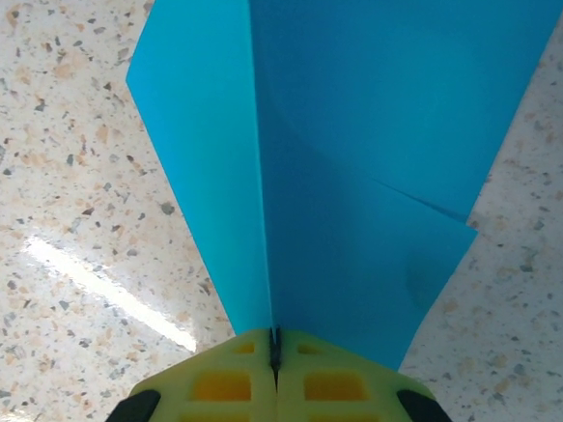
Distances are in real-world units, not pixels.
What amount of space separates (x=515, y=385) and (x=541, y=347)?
0.01 metres

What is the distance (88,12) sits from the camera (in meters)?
0.10

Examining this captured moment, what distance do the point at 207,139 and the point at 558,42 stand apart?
0.310 feet

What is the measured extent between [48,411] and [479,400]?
12.4cm

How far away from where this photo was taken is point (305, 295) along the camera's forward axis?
0.10m

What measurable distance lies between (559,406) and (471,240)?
2.02 inches

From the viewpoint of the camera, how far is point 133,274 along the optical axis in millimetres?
106

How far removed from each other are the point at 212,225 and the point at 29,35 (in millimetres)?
74

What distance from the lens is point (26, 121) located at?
10.4cm

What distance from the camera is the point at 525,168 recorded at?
10.0cm

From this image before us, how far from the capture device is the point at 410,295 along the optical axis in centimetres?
10.3

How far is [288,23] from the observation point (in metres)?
0.10

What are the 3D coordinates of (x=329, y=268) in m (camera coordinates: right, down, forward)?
(0.013, 0.016, 0.103)

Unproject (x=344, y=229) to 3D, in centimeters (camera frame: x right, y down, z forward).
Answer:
(1.7, 0.5, 10.2)

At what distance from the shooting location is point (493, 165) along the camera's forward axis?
3.95 inches

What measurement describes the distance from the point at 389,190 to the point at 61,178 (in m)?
0.09

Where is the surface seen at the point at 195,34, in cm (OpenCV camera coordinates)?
(-2.3, -4.8, 10.1)

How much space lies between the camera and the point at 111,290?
10.6 cm
